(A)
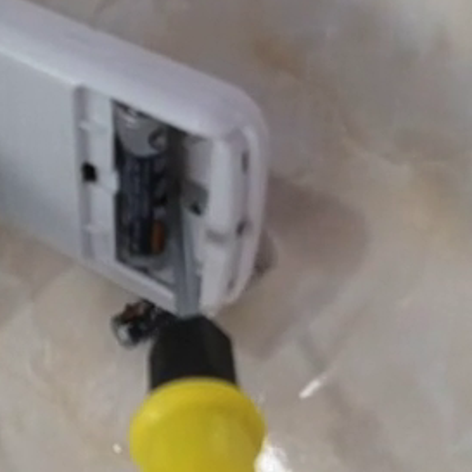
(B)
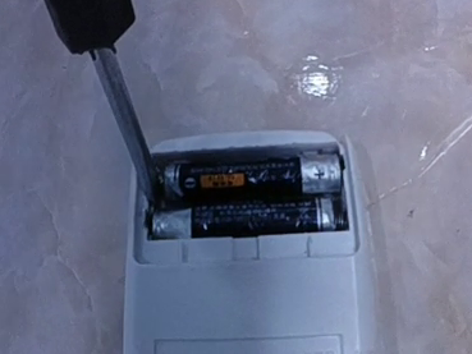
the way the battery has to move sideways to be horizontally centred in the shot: left.
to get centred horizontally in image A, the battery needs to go right.
